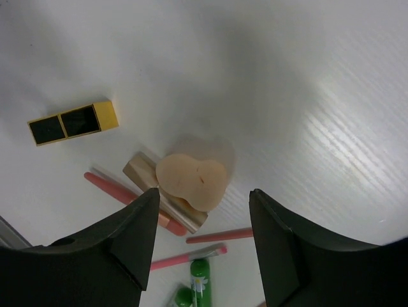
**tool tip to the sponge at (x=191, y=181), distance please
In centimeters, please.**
2.9 centimeters

